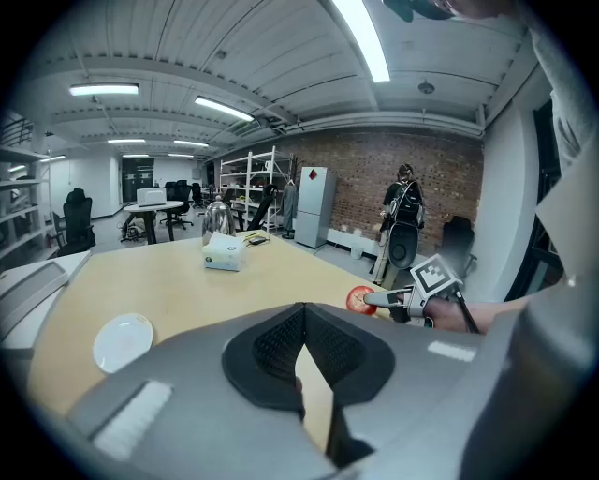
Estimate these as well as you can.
Is the camera closer to the apple @ (360, 299) than to point (419, 152)? Reply YES or NO.
Answer:
YES
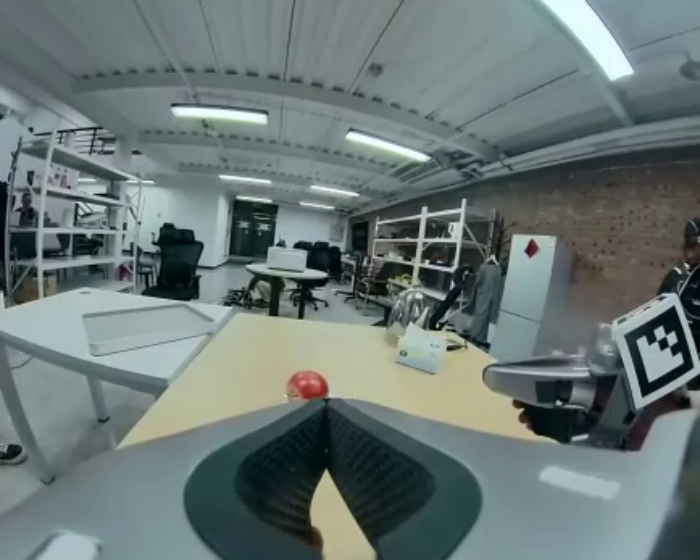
Is the camera closer to point (479, 218) than to the apple @ (305, 386)? Reply YES or NO.
Answer:
NO
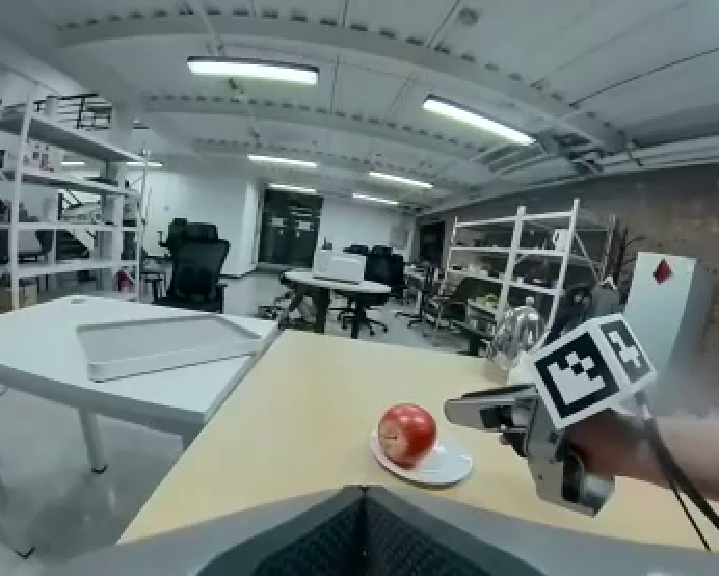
Is the camera closer to the apple @ (408, 433) than to point (422, 161)? Reply YES or NO.
Answer:
YES
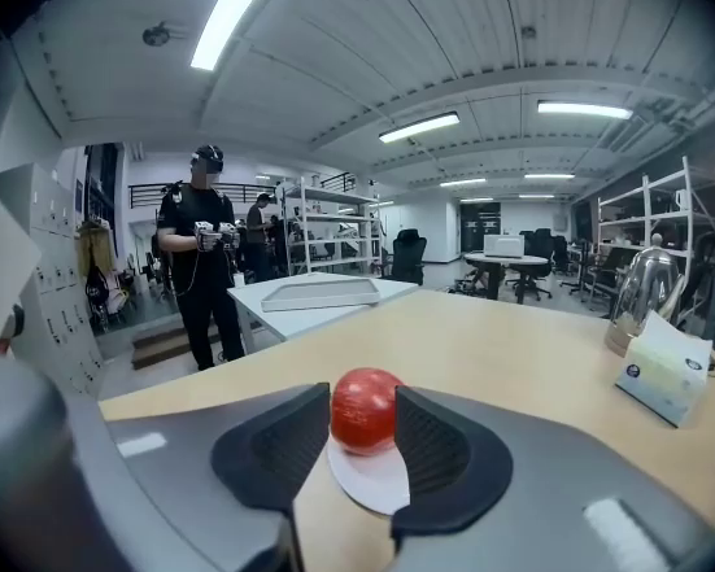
Is the camera closer to point (444, 302) than to the apple @ (363, 404)? Reply YES or NO.
Answer:
NO
